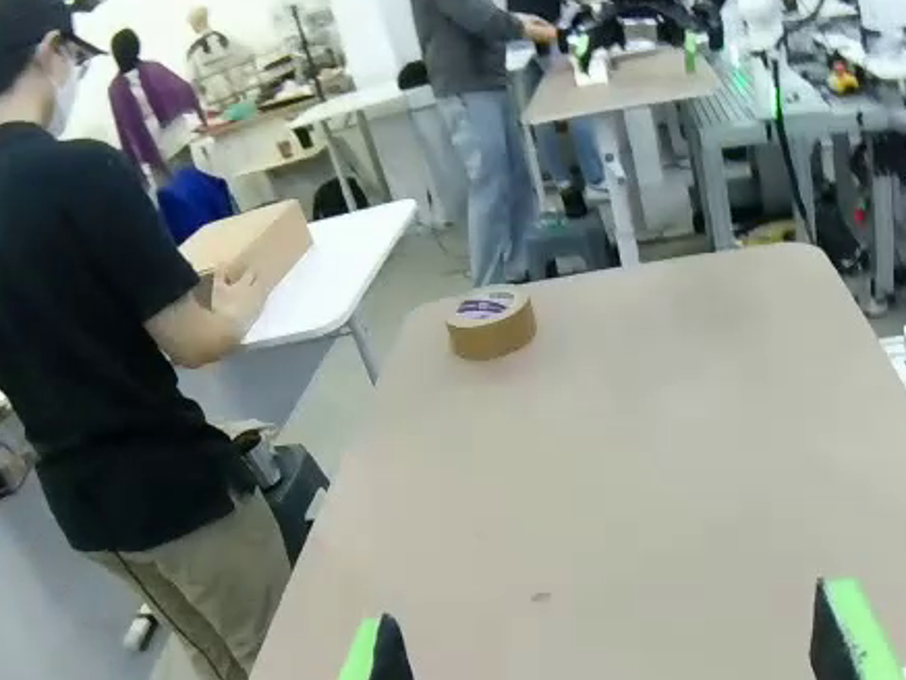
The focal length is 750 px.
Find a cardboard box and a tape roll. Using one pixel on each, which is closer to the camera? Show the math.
Cardboard box: at (264, 241), depth ≈ 134.6 cm
Tape roll: at (490, 324), depth ≈ 89.3 cm
Compare the depths: 89.3 < 134.6
Closer to the camera: tape roll
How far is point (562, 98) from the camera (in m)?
2.205
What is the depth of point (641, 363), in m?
0.830
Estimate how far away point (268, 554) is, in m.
1.032
